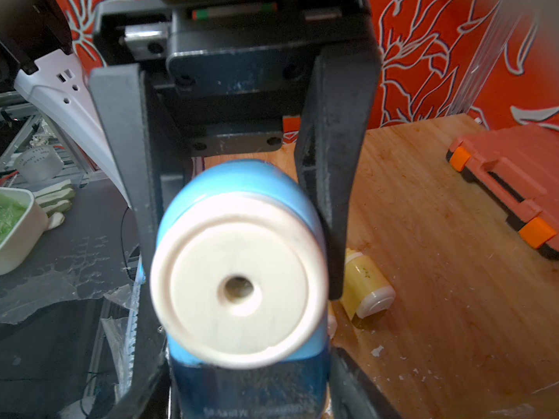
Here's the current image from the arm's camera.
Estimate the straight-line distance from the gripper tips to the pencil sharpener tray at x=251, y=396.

1.4 cm

